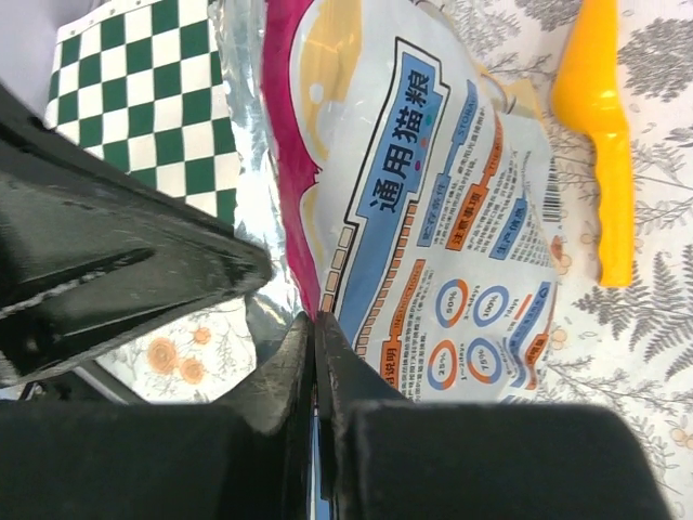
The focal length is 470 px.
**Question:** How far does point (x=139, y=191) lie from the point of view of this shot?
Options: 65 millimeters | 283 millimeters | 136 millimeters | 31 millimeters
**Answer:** 136 millimeters

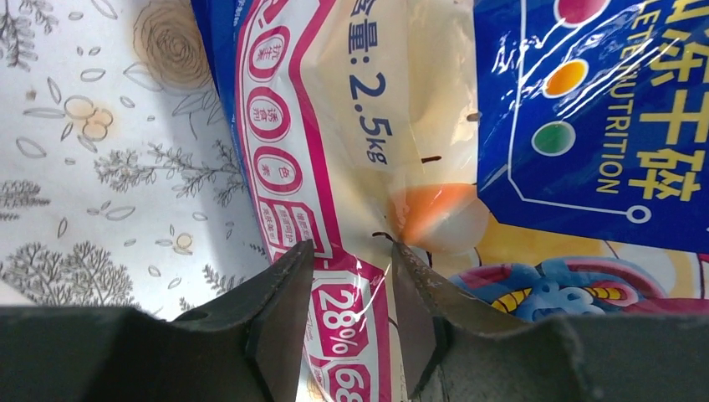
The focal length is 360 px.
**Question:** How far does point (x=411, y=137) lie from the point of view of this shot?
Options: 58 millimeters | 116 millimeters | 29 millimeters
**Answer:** 116 millimeters

